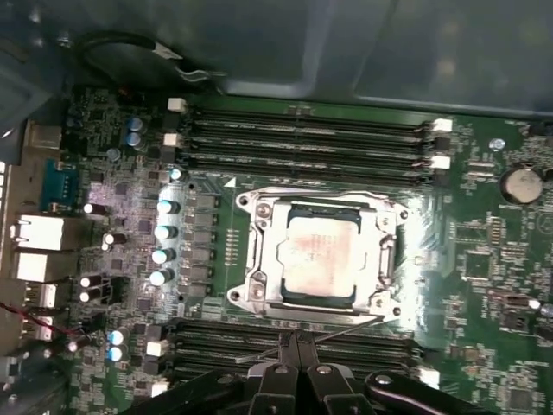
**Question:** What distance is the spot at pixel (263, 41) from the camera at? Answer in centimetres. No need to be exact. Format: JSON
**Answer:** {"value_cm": 15}

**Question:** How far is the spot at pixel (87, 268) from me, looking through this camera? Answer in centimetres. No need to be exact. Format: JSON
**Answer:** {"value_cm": 21}

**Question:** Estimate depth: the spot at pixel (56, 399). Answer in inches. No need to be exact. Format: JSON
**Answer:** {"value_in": 8}

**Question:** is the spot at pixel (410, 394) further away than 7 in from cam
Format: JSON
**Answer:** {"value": false}

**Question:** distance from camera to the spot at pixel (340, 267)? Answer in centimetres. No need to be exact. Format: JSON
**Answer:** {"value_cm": 19}

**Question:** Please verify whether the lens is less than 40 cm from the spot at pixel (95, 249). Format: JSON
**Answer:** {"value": true}

